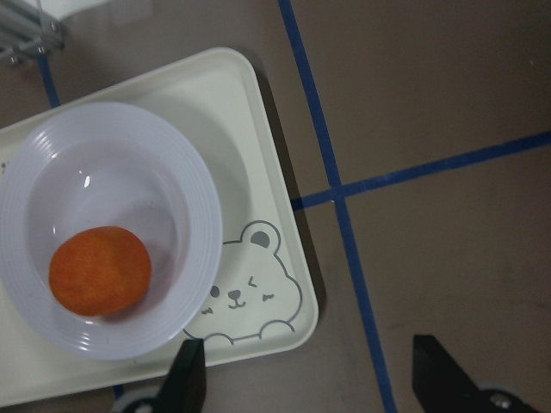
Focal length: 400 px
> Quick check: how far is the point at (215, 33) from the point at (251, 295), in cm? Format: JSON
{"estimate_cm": 23.1}
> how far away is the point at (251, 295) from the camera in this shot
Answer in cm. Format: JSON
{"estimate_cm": 34.6}
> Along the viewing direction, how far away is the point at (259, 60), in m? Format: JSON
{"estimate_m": 0.343}
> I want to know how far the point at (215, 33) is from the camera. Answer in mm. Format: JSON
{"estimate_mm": 352}
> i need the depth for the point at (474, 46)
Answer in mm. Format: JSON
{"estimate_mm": 308}
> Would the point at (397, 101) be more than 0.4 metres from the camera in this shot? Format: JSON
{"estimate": false}
